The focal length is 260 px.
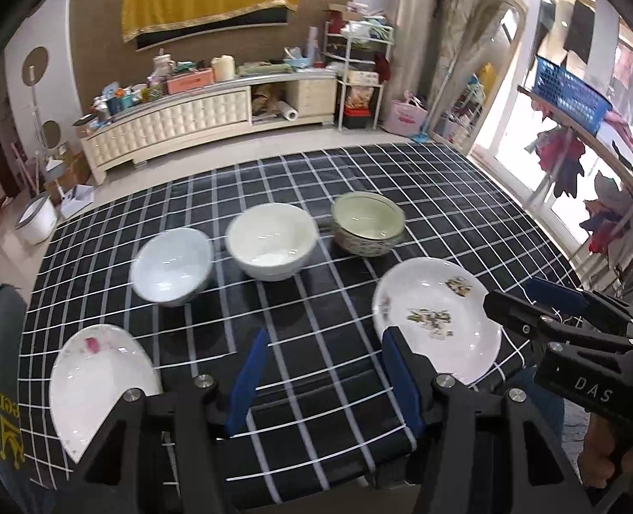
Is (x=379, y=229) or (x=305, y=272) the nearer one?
(x=305, y=272)

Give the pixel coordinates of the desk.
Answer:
[445, 183]

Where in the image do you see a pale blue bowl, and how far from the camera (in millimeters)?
(172,267), 312 millimeters

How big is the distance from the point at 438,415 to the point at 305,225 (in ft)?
0.97

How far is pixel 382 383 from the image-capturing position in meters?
0.26

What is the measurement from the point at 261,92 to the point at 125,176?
3.550 feet

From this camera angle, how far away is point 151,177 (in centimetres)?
125.8

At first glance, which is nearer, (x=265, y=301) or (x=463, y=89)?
(x=265, y=301)

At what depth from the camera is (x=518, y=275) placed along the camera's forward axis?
0.36m

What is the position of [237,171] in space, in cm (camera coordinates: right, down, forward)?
(-16.8, -18.0, 50.7)

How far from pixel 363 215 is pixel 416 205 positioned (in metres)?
0.14

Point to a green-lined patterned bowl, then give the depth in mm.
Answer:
(367,223), 398 mm

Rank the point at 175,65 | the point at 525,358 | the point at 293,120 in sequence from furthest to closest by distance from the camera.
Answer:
the point at 293,120 > the point at 175,65 > the point at 525,358

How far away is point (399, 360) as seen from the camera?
91 mm

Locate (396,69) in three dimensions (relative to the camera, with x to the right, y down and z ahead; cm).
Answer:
(56.1, -135.0, 142.5)

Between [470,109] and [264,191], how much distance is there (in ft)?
8.57

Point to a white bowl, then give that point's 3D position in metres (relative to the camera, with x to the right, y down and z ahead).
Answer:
(271, 248), at (-0.064, -0.012, 0.361)

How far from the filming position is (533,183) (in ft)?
4.14

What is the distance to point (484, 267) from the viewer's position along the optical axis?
1.222ft

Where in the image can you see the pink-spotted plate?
[100, 380]

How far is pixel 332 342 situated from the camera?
0.941ft

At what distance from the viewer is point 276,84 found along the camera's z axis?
1562 mm
